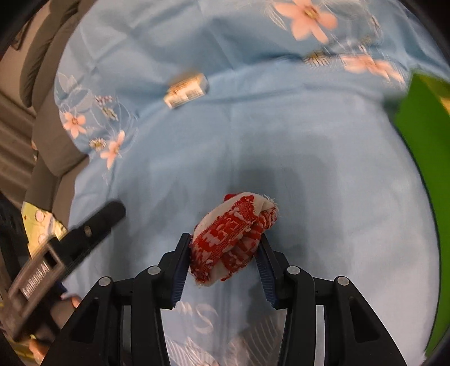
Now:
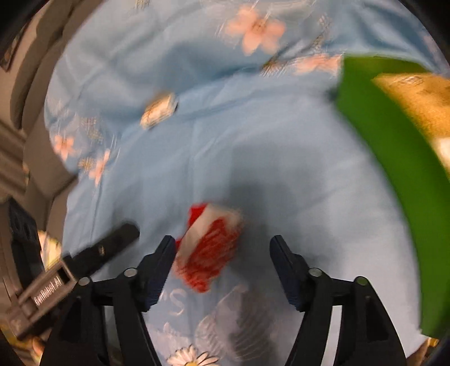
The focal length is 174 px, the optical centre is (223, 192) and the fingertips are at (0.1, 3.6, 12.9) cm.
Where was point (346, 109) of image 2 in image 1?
[401, 125]
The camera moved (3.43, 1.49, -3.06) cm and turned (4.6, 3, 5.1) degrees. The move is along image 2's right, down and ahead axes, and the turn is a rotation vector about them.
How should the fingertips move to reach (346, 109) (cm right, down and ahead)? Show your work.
Same point in image 1: (401, 125)
Lens distortion: too large to triangulate
Depth by eye ≈ 12.9 cm
Right of the camera ≈ 12.5 cm
Down from the camera ≈ -8.4 cm
From the fingertips = (right, down, depth) - fingertips = (12.5, -8.4, 12.9) - (0.1, 3.6, 12.9) = (12.4, -12.0, 0.0) cm
Is that point where the fingertips would close? no
